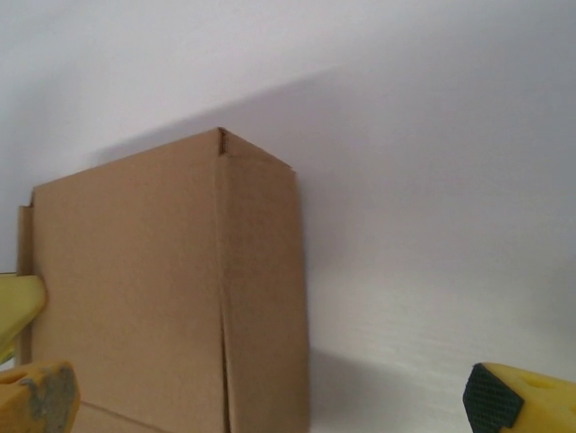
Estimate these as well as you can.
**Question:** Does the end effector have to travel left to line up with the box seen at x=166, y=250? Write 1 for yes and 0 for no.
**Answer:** 1

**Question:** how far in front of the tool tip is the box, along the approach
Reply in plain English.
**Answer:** 55 millimeters along the approach axis.

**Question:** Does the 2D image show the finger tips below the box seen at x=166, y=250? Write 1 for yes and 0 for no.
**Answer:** 1.

